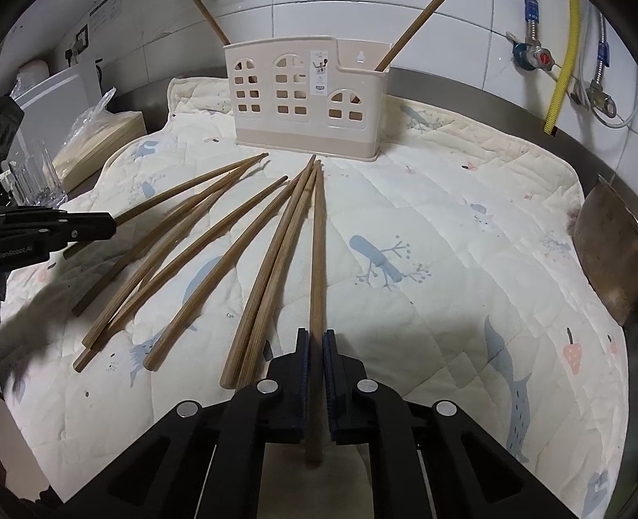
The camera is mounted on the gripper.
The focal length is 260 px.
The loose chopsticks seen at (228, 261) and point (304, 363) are 9.5 cm apart.
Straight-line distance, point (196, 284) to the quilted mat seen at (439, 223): 19.3 cm.
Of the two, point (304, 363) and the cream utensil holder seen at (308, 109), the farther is the cream utensil holder seen at (308, 109).
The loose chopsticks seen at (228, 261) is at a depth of 16.1 cm.
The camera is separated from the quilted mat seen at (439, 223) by 20.2 cm.
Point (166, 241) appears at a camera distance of 17.6 cm.
